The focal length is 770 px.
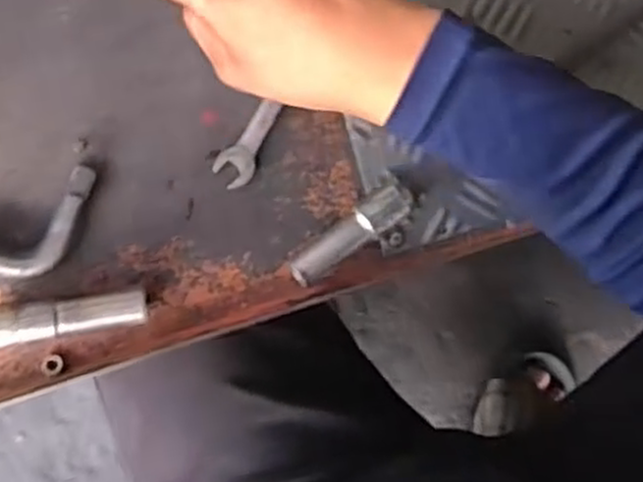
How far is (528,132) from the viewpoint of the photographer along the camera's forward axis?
1.019ft

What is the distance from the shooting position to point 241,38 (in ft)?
1.037

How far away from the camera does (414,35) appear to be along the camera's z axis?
1.024 ft

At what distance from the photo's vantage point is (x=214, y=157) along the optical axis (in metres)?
0.412

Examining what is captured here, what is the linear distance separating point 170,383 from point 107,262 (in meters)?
0.171

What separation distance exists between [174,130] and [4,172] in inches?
3.58

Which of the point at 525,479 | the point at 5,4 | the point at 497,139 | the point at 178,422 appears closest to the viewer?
the point at 497,139

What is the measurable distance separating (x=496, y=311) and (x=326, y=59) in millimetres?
636

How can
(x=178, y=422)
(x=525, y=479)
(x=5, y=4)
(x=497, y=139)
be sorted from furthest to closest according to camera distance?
1. (x=525, y=479)
2. (x=178, y=422)
3. (x=5, y=4)
4. (x=497, y=139)

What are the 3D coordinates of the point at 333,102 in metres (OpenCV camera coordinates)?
(0.005, -0.060, 0.326)

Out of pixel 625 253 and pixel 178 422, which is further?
pixel 178 422

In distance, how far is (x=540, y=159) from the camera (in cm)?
31.4

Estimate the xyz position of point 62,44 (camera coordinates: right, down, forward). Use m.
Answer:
(-0.138, -0.104, 0.392)

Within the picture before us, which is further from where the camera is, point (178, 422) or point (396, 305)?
point (396, 305)

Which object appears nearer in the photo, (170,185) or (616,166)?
(616,166)

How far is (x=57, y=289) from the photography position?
1.312 feet

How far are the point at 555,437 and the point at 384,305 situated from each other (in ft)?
0.683

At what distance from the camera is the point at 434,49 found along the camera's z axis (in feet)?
1.021

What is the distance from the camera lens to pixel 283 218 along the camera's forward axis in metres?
0.427

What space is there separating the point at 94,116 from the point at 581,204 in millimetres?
244

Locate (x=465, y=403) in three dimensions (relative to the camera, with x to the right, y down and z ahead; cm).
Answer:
(15.7, 17.2, 90.7)

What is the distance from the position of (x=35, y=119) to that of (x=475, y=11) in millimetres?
252

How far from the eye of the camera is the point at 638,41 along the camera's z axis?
1.490ft
